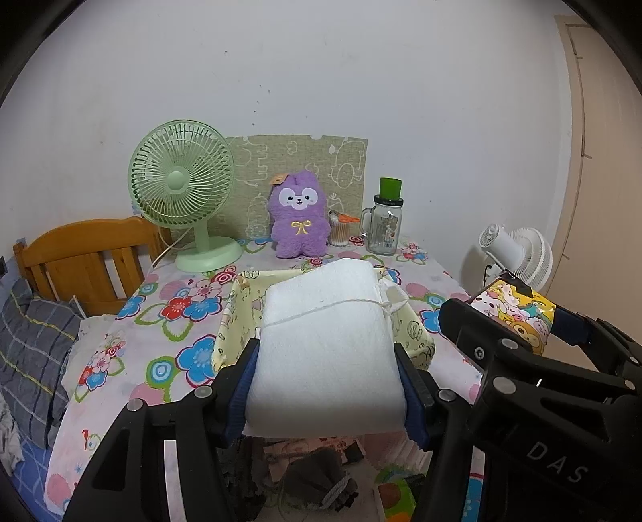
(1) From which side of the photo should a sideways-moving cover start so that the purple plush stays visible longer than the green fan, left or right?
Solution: left
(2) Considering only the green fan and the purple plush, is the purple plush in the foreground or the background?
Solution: the background
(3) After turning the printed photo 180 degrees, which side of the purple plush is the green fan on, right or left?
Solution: right
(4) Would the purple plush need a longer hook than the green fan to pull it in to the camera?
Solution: yes
